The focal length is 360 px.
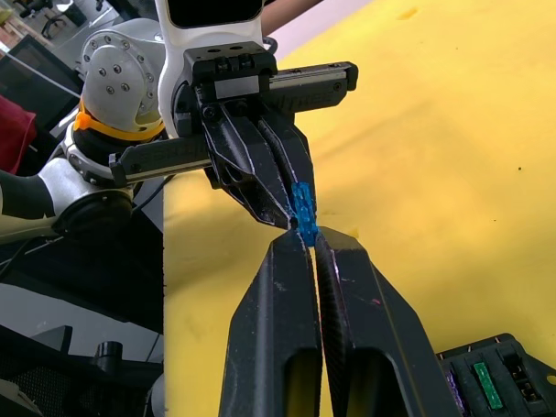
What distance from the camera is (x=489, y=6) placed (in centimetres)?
35.2

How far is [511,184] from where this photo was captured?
0.781 ft

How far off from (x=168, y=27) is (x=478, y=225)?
0.216m

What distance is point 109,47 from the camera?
8.55 inches

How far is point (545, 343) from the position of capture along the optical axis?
186 millimetres

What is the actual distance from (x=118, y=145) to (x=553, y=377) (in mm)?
303

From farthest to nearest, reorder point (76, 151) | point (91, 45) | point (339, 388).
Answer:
point (76, 151)
point (91, 45)
point (339, 388)

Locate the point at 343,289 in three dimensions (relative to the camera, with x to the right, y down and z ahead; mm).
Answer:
(12, 15, 67)

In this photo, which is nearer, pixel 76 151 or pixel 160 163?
pixel 160 163

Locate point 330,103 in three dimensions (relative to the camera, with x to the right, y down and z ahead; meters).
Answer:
(0.024, -0.049, 0.165)

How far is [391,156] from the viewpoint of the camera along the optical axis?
11.81 inches

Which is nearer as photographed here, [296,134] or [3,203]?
[296,134]

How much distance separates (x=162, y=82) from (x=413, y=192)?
0.194 metres

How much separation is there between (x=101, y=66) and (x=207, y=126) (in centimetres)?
12.5

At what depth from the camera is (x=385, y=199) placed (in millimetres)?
279

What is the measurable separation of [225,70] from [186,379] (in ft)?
0.768

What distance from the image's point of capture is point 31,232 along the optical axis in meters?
0.286

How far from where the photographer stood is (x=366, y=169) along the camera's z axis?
1.000ft

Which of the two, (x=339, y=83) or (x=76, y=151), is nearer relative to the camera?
(x=339, y=83)

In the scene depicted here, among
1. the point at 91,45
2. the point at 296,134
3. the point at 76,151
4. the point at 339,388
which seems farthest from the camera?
the point at 76,151

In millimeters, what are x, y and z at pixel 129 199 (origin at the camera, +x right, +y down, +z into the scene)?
(-135, -8, 323)

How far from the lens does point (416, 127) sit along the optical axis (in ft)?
1.001

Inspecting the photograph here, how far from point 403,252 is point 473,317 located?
0.059m
